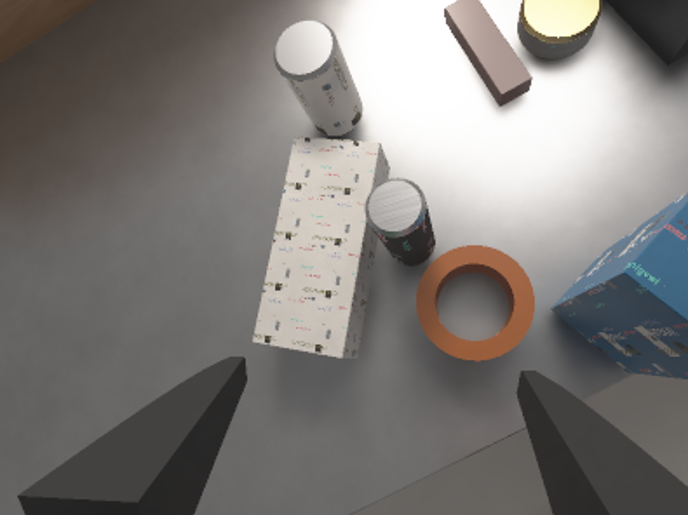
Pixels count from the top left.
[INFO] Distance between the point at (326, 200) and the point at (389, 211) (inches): 4.3
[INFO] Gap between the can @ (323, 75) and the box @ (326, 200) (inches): 1.3
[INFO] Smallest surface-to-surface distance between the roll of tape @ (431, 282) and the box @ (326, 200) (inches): 2.3
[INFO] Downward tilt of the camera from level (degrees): 71
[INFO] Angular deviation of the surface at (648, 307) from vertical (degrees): 0
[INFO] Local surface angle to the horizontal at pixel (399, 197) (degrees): 0
